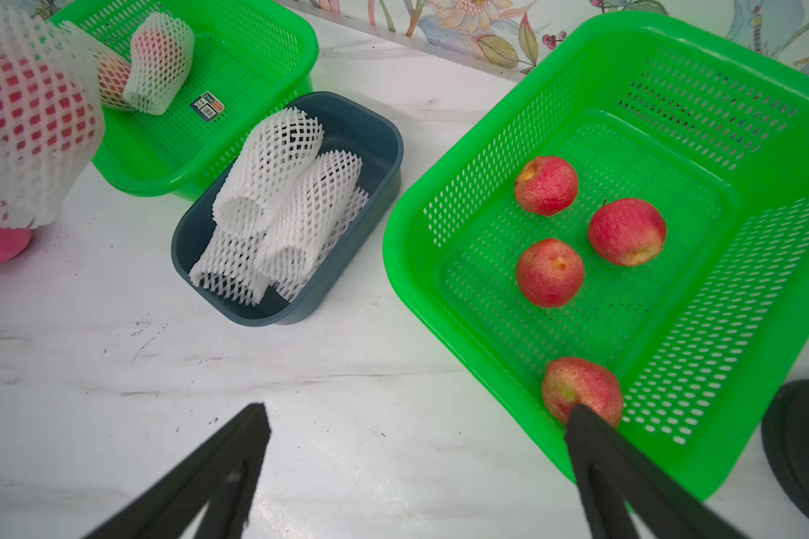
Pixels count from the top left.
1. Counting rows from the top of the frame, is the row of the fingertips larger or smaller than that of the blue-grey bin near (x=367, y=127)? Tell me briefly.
The row number is larger for the fingertips.
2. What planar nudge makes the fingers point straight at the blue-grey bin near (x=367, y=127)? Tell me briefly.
Go 0.061 meters to the left and 0.049 meters up.
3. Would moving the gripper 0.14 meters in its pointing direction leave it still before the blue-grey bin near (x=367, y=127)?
Yes
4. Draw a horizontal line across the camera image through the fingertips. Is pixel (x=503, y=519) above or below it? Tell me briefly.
Pixel (x=503, y=519) appears below the fingertips in the camera image.
